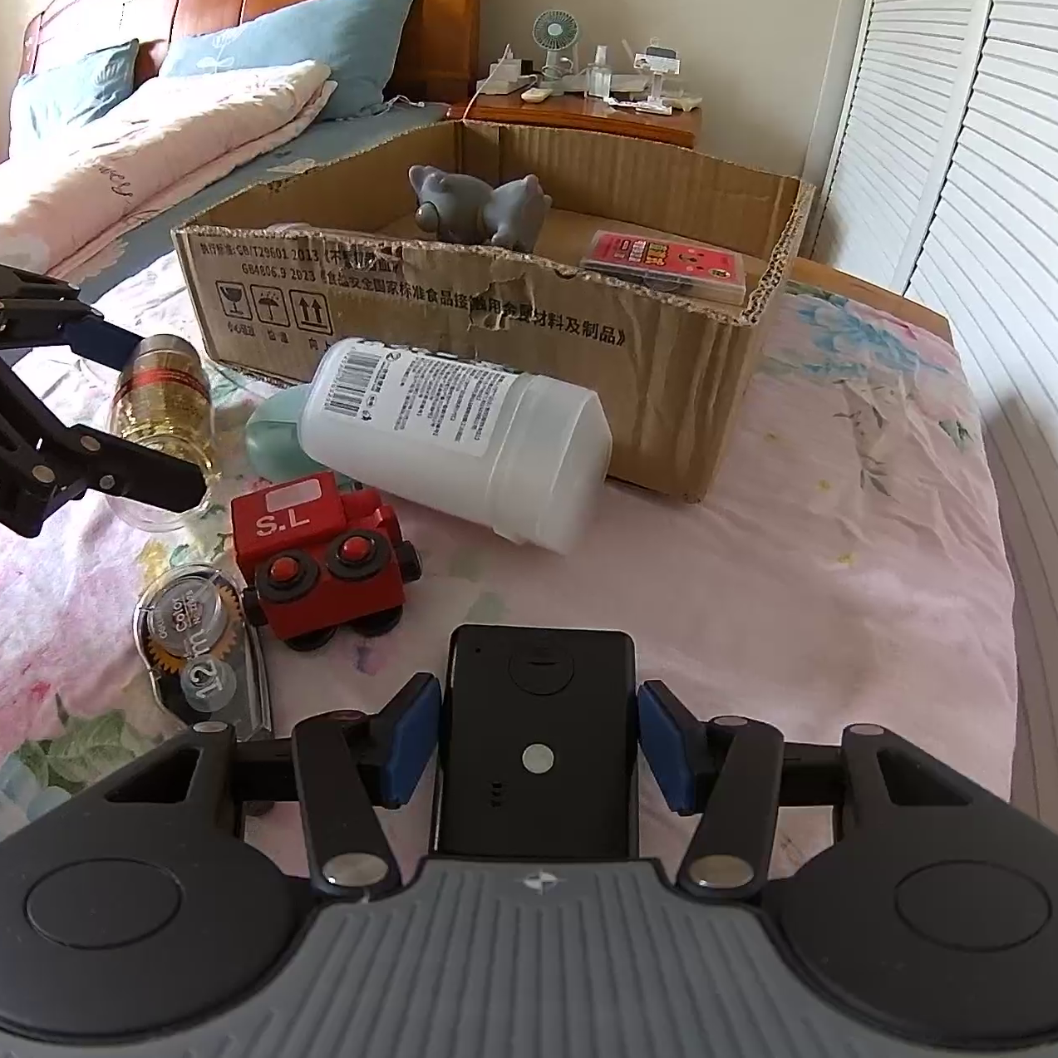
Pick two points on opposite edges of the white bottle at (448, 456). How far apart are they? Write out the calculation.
True size ≈ 4.3 cm
Edge pixels: (431, 508), (481, 362)
Size in the image = √((481 - 431)² + (508 - 362)²) = 154 px
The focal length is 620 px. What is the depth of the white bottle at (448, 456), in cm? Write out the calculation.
Distance from the camera = focal length · true size / size in the image = 620 · 4.3 / 154 = 17.3 cm
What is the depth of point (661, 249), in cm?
31.8
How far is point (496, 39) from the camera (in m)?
1.074
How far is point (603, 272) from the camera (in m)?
0.304
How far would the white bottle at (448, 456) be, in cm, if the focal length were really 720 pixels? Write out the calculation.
Distance from the camera = focal length · true size / size in the image = 720 · 4.3 / 154 = 20.1 cm
